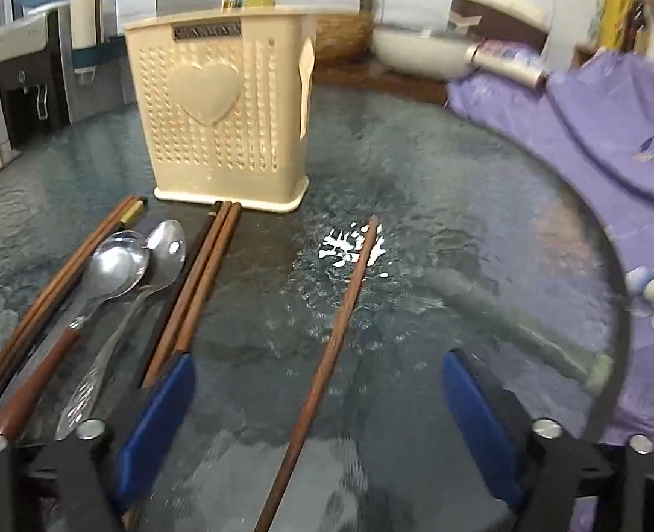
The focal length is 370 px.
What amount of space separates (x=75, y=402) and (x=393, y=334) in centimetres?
17.7

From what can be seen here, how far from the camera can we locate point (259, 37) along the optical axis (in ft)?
0.68

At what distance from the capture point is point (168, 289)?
0.713ft

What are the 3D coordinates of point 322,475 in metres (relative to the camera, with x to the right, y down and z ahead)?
(-0.001, 0.089, 0.139)

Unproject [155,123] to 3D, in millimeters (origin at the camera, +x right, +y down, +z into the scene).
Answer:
(-138, -114, 260)

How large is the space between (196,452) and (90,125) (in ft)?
1.85

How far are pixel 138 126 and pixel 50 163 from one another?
0.466 feet

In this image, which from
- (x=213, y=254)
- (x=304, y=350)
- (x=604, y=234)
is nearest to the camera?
(x=304, y=350)

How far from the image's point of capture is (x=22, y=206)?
0.947 feet

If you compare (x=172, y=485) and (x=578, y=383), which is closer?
(x=172, y=485)

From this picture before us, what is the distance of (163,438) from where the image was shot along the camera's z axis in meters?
0.08

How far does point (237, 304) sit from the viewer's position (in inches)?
8.39

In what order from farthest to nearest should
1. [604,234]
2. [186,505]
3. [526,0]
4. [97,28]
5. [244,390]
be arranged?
[526,0] → [97,28] → [604,234] → [244,390] → [186,505]

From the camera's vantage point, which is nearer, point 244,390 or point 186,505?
point 186,505

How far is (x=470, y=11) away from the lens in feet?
2.58

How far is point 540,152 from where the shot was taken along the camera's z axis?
637mm

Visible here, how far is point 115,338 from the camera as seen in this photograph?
0.602 feet

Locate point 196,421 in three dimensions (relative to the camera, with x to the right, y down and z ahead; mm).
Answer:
(-60, 73, 153)

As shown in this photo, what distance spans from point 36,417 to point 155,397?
0.13m

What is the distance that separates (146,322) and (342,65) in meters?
0.85

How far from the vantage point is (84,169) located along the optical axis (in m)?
0.35

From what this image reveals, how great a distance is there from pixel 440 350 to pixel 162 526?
0.16 m

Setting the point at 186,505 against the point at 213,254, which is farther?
the point at 213,254
